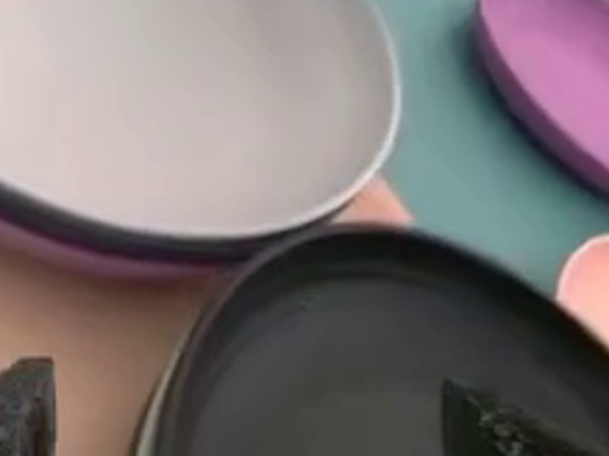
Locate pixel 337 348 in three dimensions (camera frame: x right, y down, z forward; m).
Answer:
(0.007, 0.032, 0.242)

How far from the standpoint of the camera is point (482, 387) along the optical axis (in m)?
0.268

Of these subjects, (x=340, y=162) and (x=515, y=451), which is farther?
(x=340, y=162)

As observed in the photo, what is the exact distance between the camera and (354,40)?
0.316 metres

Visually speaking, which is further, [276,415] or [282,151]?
[282,151]

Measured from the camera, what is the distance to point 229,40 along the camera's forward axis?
1.021 feet

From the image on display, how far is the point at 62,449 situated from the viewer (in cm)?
21.5

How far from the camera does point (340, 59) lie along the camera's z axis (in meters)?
0.313

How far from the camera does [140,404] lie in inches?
9.20

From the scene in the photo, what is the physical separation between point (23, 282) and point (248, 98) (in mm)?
104

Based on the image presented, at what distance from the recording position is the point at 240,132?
0.947 ft

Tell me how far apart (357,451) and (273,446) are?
0.026 metres

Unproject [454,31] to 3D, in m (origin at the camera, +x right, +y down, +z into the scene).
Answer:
(0.082, -0.112, 0.536)

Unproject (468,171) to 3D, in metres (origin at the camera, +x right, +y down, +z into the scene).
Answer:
(0.077, -0.028, 0.463)

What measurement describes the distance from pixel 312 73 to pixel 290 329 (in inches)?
4.38

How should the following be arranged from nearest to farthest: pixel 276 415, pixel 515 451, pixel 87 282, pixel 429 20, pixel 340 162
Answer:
pixel 515 451, pixel 276 415, pixel 87 282, pixel 340 162, pixel 429 20

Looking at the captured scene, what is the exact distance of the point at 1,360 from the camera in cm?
22.0

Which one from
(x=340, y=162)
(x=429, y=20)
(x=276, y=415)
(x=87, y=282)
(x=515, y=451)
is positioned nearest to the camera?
(x=515, y=451)

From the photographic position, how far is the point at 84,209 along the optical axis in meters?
0.210

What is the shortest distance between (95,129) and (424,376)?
4.56 inches

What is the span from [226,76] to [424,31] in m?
0.242

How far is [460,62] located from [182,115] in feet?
0.898

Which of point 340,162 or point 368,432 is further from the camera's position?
point 340,162
